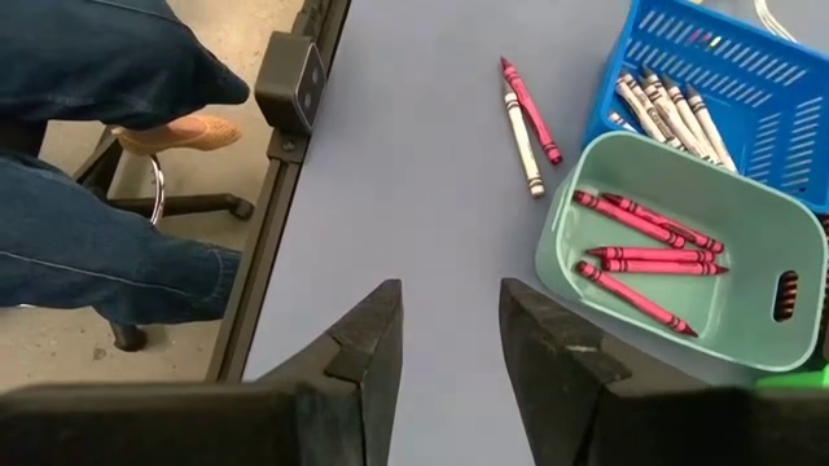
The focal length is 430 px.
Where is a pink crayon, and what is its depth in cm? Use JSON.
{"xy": [511, 73], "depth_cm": 30.8}
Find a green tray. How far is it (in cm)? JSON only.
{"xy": [767, 228], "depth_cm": 26.7}
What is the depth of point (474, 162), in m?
0.30
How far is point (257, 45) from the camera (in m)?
1.13
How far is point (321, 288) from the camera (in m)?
0.27
